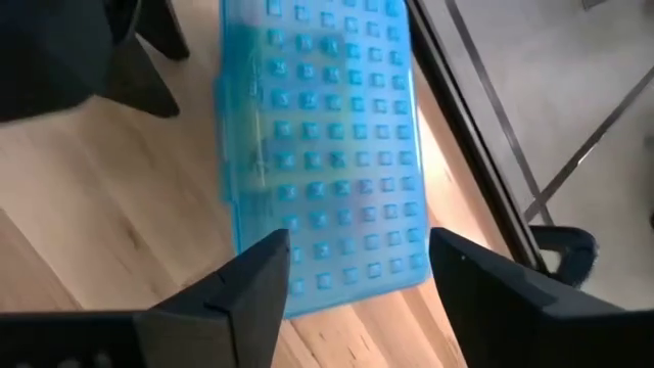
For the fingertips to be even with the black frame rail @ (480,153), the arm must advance 23.5cm.
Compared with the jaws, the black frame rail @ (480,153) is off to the right.
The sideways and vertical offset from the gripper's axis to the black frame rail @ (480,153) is 14.1cm right and 3.4cm down.
